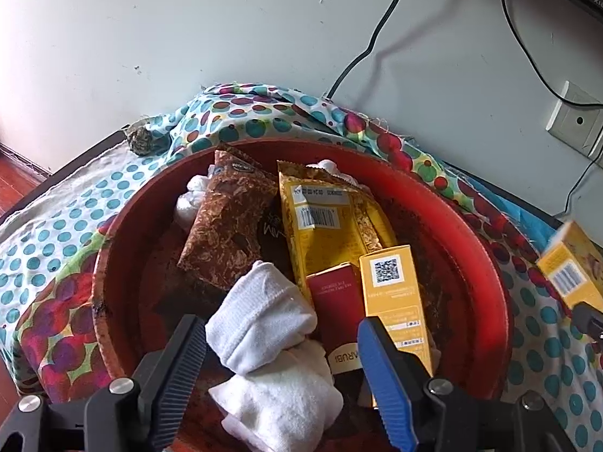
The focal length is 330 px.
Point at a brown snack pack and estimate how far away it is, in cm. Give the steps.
Position in the image: (236, 231)
Opposite edges: (199, 209), (283, 237)
Size in pixels = √((283 - 199)² + (237 - 209)²) = 89 px
Physical size ≈ 6.6 cm
Distance from the camera = focal length · physical size / size in pixels = 330 · 6.6 / 89 = 24.5 cm
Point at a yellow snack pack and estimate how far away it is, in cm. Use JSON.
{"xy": [332, 221], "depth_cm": 24.8}
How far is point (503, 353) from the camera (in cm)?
19.2
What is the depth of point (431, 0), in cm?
32.0
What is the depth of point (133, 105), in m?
0.659
